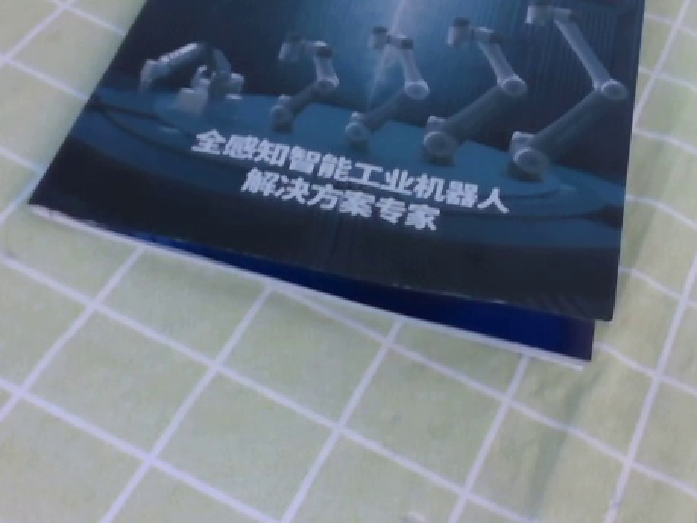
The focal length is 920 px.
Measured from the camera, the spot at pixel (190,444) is 12.0 inches away.
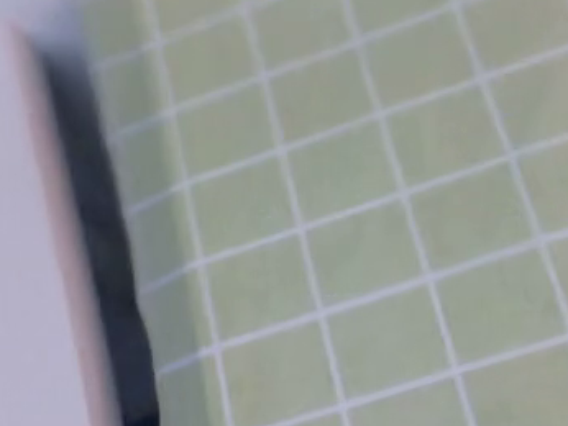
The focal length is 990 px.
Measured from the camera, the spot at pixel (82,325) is 19.5 inches away.
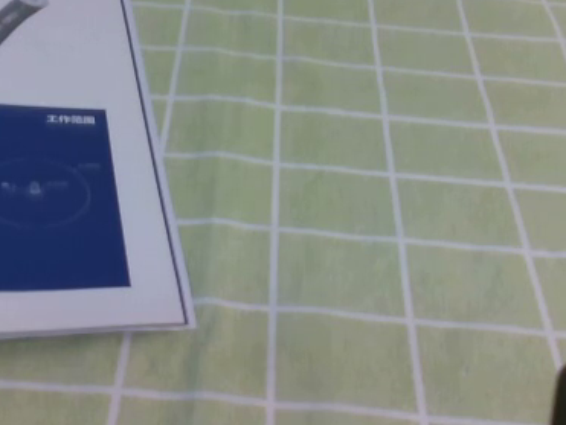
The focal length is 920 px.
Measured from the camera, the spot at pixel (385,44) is 18.6 inches away.
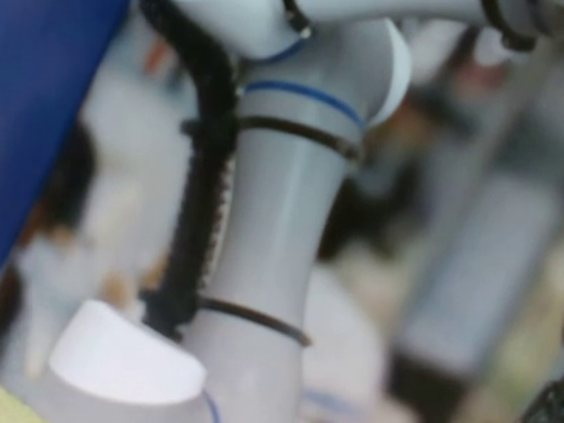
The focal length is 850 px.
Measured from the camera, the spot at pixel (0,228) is 5.8 inches away.
